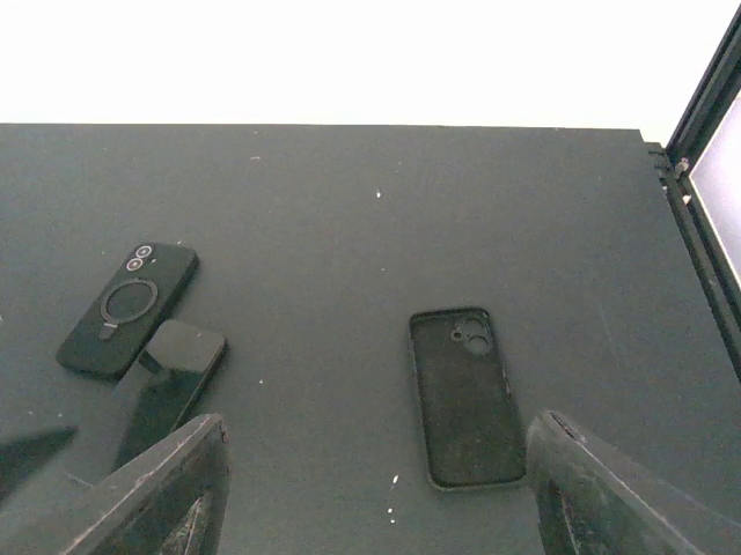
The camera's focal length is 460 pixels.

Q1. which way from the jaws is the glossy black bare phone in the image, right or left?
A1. left

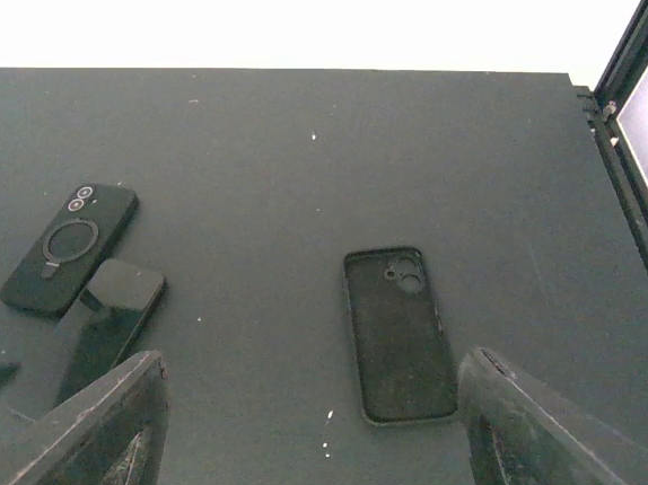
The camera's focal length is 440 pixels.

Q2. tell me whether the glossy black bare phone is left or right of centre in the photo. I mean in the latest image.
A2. left

